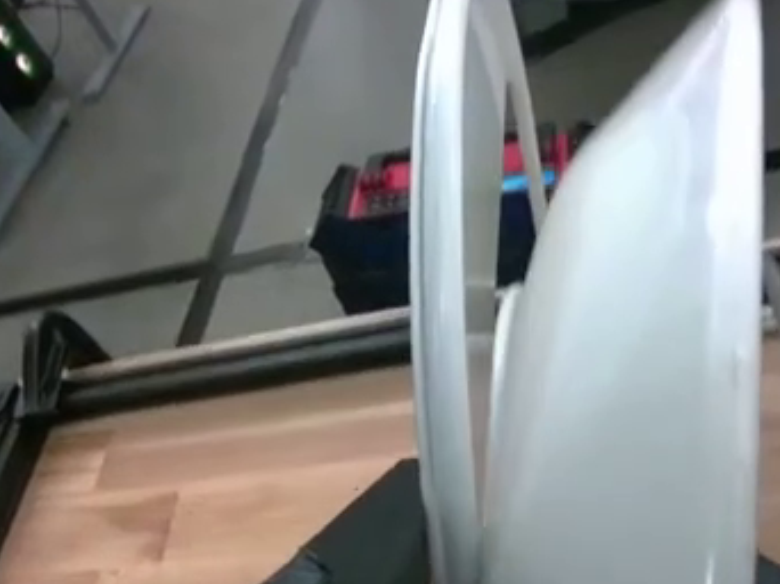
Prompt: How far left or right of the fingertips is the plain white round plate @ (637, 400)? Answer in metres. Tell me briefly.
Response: About 0.010 metres to the right.

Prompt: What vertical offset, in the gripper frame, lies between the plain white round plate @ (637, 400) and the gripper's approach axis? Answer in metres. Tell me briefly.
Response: Target offset 0.027 metres up.

